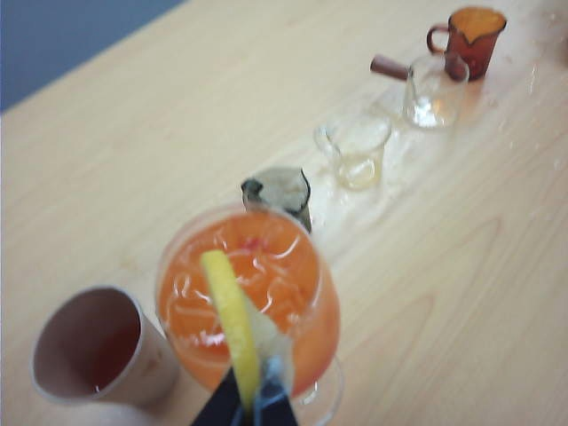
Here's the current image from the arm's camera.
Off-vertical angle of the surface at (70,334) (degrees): 8 degrees
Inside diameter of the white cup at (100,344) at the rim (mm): 69 mm
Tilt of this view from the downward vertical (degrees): 35 degrees
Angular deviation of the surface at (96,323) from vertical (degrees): 6 degrees
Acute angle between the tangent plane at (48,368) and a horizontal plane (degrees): 81 degrees
